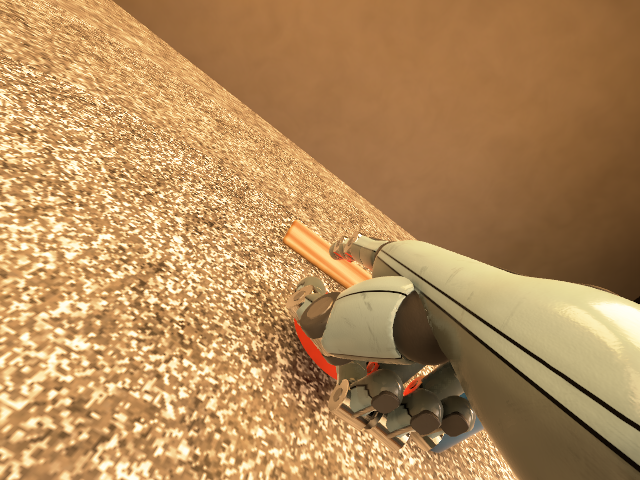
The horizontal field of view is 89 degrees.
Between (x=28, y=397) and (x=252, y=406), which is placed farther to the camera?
(x=252, y=406)

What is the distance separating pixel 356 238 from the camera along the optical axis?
0.686ft

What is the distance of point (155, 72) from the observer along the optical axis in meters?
0.765

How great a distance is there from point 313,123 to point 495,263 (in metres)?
2.707

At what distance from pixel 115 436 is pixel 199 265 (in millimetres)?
184

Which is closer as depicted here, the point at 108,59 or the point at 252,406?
the point at 252,406

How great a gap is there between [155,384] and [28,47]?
0.556 meters

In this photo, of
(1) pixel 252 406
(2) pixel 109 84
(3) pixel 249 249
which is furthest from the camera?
(2) pixel 109 84

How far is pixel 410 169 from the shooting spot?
3.611 m

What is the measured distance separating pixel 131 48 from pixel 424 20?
10.381ft

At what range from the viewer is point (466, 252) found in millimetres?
3897

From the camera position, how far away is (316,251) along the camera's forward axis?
21.44 inches

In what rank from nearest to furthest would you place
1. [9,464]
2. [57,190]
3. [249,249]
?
[9,464], [57,190], [249,249]

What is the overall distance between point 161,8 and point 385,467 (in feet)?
14.072

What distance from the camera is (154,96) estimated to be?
0.646 metres

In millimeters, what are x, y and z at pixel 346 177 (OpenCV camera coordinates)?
(305, -718, 3727)

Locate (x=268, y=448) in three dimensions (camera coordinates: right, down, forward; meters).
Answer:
(-0.039, 0.160, 0.248)

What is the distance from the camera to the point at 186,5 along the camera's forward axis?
3.266 metres

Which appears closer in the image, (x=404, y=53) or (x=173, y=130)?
(x=173, y=130)

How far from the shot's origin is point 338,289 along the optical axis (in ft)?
1.700

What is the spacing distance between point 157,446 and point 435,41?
3780 mm

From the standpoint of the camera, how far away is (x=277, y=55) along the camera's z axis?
3340mm

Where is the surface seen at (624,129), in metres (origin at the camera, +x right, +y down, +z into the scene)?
(3.032, -1.100, 3.229)
